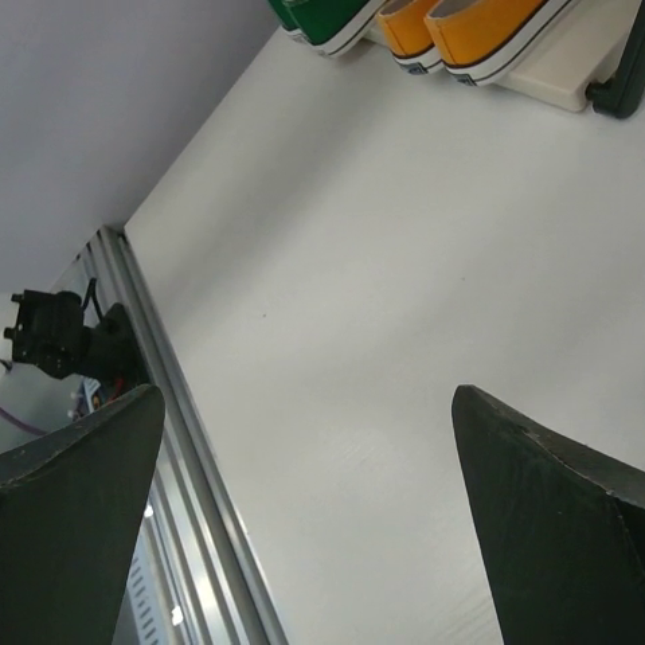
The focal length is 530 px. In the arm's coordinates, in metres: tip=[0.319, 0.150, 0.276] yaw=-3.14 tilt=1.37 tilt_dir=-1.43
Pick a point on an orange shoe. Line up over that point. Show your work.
Orange shoe: pixel (483, 36)
Going straight down, the gripper lands at: (541, 502)
Error right in the picture ≈ 0.037 m (as if seen from straight overhead; perspective puts the point's pixel left of the landing spot)
Error up in the picture ≈ 0.345 m
Picture right, in the arm's axes = (cos(yaw), sin(yaw)) = (cos(-3.14), sin(-3.14)) = (-1.000, -0.002)
Picture up, in the arm's axes = (-sin(yaw), cos(yaw)) = (0.002, -1.000)
Move = error right · picture right + error up · picture up = 0.037 · (-1.000, -0.002) + 0.345 · (0.002, -1.000) = (-0.036, -0.345) m
New position = tip + move = (0.319, 0.150) + (-0.036, -0.345) = (0.283, -0.195) m
Length of the move = √((-0.036)² + (-0.345)²) = 0.347 m
Lined up to begin with (within 0.02 m)? 0.347 ≥ 0.02, so no
